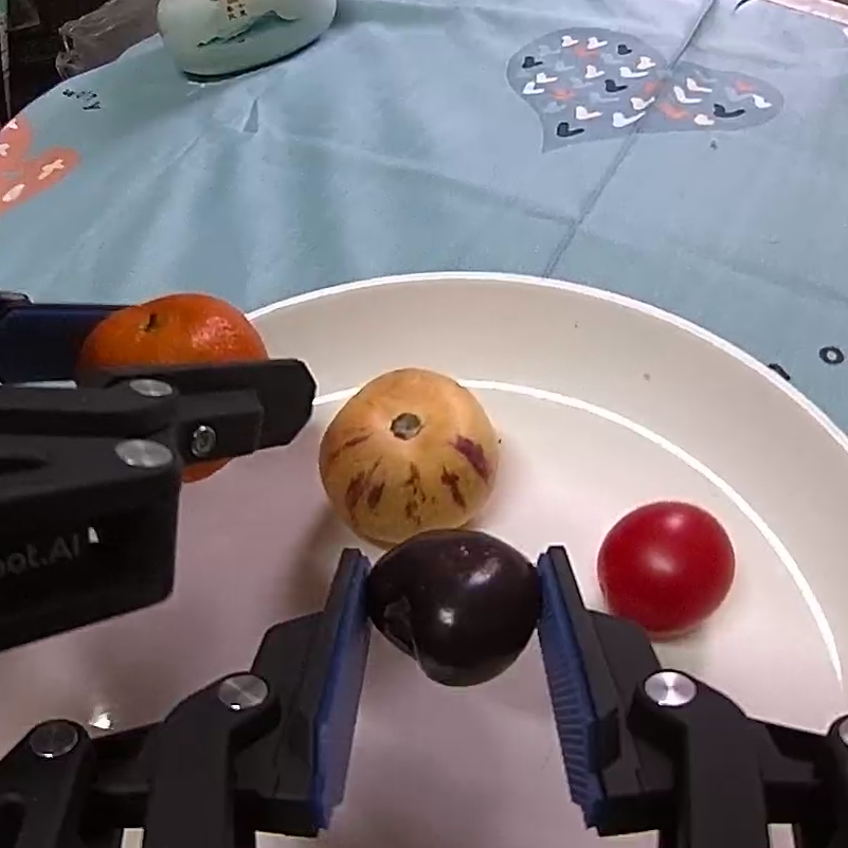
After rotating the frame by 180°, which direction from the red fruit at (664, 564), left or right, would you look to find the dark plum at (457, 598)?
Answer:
right
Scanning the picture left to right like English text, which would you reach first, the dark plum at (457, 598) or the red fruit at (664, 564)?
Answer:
the dark plum
